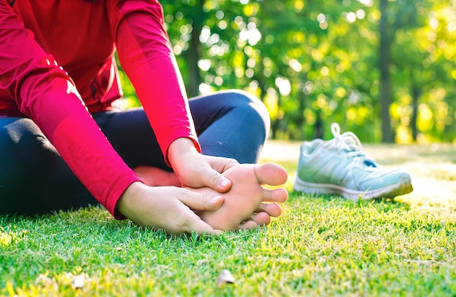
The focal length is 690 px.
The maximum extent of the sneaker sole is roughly twenty-four centimetres.
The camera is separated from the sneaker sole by one hundred forty-two centimetres.
